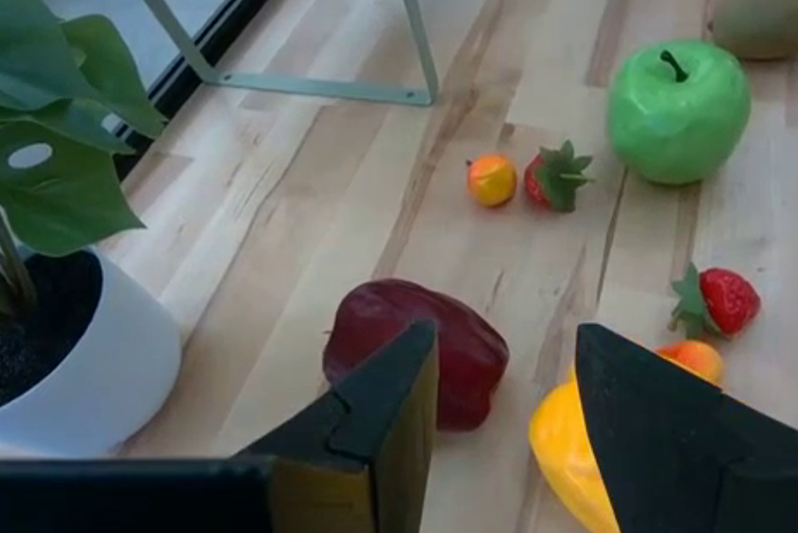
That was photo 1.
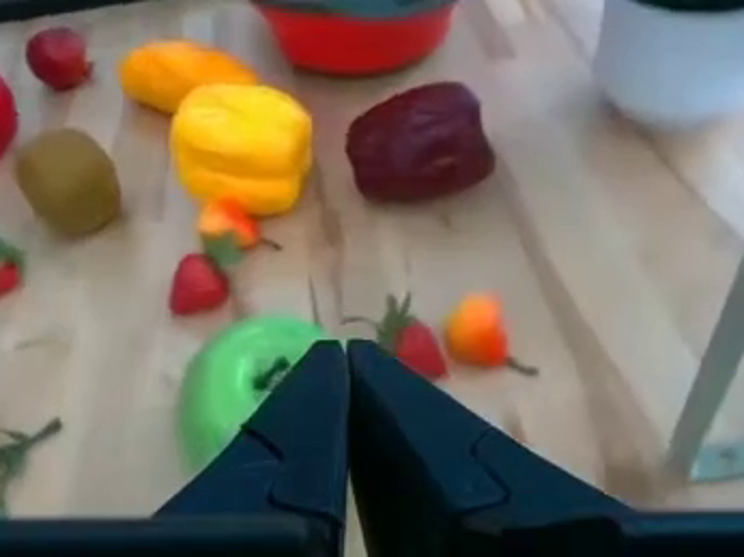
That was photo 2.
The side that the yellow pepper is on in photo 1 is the right.
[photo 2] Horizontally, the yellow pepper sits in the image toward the left.
